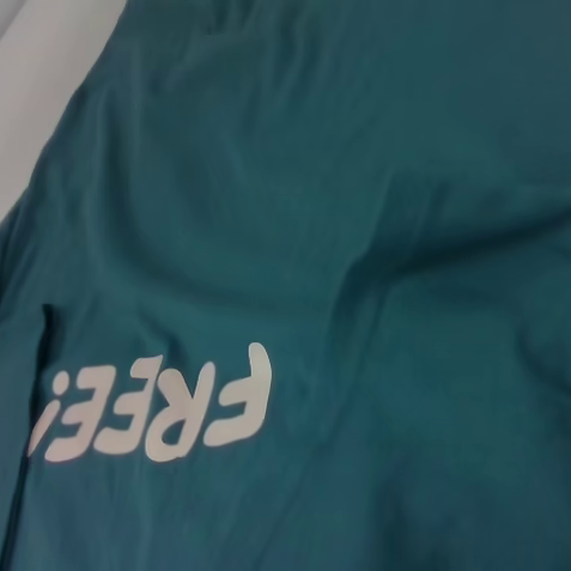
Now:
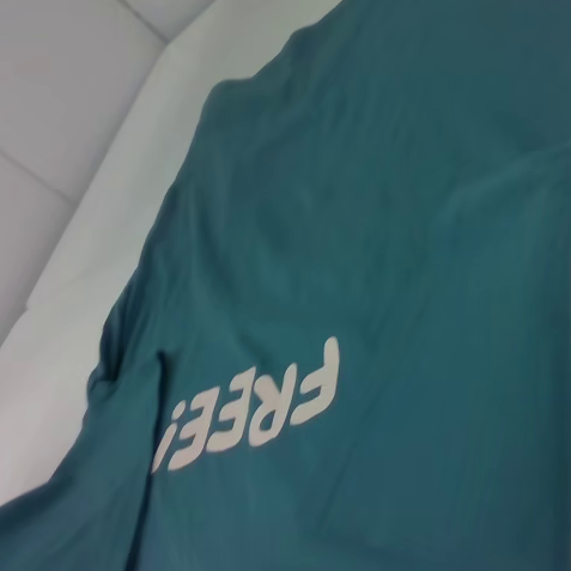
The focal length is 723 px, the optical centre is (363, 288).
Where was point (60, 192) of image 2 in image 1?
out of view
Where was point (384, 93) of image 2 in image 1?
[368, 150]
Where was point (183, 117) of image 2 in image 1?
[69, 71]
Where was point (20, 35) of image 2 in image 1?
out of view
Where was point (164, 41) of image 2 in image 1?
out of view
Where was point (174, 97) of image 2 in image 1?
[59, 35]
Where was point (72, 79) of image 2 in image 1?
out of view
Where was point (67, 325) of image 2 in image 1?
out of view
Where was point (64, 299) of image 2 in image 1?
out of view
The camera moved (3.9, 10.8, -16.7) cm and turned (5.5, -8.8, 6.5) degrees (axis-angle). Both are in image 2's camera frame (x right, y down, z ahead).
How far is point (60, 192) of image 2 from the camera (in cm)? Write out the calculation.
Same point in image 1: out of view, so can't triangulate
Depth by eye ≈ 113.3 cm
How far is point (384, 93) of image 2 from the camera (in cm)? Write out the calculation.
Same point in image 1: (368, 150)
Lens distortion: small
With the camera's turn undone = (368, 150) rotated by (-5.5, 8.8, -6.5) degrees = (467, 214)
Disparity in y = 214 − 93 = 121 px
Pixels from centre = 214 − 288 = -74 px
Depth = (focal length × move down − pixels from centre × move ahead) / disparity = (723 × 10.8 − (-74) × (-16.7)) / 121 = (7808.4 − 1235.8) / 121 = 6572.6 / 121 = 54.3 cm
